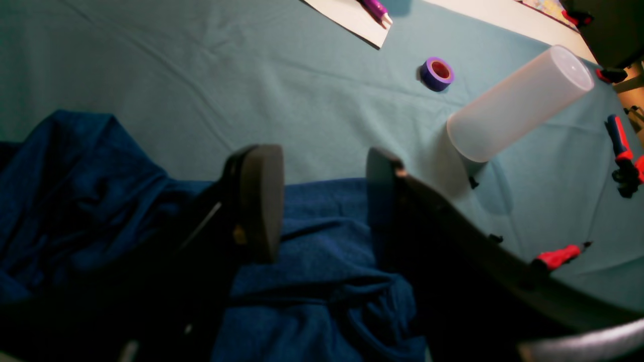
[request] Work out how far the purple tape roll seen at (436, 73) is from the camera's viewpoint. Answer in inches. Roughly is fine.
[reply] 16 in
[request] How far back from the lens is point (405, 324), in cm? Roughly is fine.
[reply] 25 cm
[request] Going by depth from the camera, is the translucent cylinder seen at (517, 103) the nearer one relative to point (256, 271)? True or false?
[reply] False
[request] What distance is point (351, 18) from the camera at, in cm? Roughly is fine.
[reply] 41 cm
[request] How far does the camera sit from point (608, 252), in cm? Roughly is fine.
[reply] 39 cm
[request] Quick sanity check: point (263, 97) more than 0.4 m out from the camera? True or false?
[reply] False
